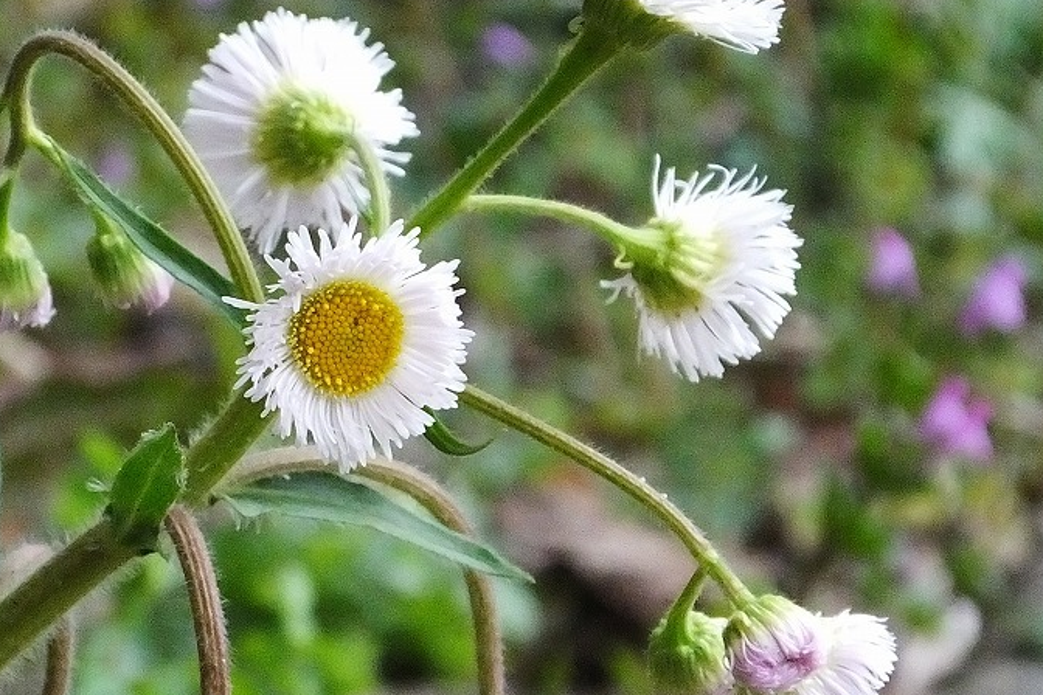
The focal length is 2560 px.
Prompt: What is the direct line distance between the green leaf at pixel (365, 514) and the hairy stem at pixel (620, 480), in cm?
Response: It comes to 2.2 cm.

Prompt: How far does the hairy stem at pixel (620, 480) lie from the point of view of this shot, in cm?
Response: The hairy stem at pixel (620, 480) sits about 22.4 cm away.

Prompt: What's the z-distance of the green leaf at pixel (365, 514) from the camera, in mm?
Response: The depth is 225 mm.

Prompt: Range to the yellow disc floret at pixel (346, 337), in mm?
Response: 215 mm.

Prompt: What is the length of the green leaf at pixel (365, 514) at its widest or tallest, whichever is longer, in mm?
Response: I'd guess 27 mm.

